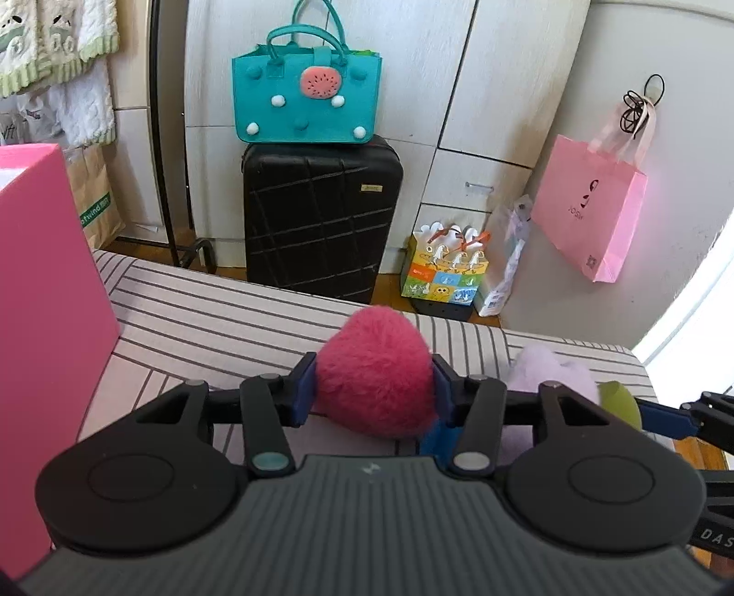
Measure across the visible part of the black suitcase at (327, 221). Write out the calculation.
Actual span ≈ 33.9 cm
Opposite edges: (245, 225), (391, 218)
Apparent span = √((391 - 245)² + (225 - 218)²) = 146 px
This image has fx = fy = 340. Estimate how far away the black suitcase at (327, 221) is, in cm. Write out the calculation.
Depth = focal length · actual span / apparent span = 340 · 33.9 / 146 = 78.9 cm
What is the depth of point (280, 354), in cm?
17.2
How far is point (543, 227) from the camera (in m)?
0.80
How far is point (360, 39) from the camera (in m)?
0.67
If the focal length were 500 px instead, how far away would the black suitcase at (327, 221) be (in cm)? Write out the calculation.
Depth = focal length · actual span / apparent span = 500 · 33.9 / 146 = 116.1 cm
